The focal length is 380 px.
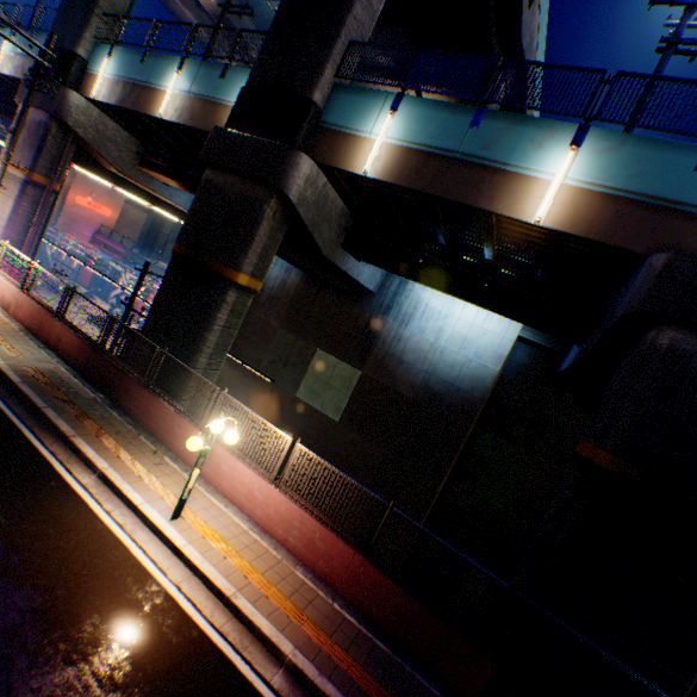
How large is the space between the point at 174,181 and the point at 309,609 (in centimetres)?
2075

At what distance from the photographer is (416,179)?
10.8 m

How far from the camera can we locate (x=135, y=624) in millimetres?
5700

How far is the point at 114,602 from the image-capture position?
5.88 m

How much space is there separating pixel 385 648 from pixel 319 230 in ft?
39.6

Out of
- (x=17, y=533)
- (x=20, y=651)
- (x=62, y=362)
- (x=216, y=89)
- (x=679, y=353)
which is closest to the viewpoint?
(x=20, y=651)

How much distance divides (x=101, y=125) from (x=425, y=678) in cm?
2479

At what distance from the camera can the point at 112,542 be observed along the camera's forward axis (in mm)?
6898

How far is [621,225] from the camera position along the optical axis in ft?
28.6

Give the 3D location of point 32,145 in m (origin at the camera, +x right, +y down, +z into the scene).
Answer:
(-14.83, -9.50, 17.71)

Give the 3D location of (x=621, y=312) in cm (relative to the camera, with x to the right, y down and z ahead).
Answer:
(586, -77, 826)

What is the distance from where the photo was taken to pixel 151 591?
6.34 meters

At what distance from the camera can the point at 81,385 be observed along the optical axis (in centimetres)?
1146

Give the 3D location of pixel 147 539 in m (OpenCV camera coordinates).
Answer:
(-3.89, 3.68, 7.32)

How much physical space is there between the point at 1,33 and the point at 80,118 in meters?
5.49

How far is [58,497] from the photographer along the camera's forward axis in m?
7.32

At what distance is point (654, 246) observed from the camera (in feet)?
27.6

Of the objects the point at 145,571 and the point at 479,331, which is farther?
the point at 479,331

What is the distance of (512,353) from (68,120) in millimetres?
24058

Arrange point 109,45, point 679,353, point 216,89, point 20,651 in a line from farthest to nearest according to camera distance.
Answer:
point 109,45 > point 216,89 > point 679,353 > point 20,651

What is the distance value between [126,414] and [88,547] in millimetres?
5038

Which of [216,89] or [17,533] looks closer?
[17,533]

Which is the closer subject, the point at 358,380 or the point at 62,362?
the point at 62,362
